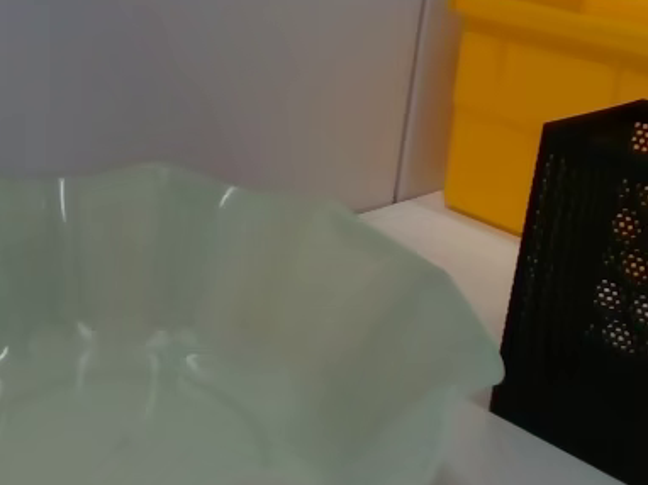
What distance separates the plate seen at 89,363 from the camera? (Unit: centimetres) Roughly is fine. Looks like 37 cm.
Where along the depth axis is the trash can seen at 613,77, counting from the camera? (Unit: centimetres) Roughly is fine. Close to 48 cm.
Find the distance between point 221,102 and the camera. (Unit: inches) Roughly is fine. Roughly 18 in from the viewpoint.
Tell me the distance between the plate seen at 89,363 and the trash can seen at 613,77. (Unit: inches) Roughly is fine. It comes to 11 in.
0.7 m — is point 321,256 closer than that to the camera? Yes
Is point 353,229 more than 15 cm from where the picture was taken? Yes
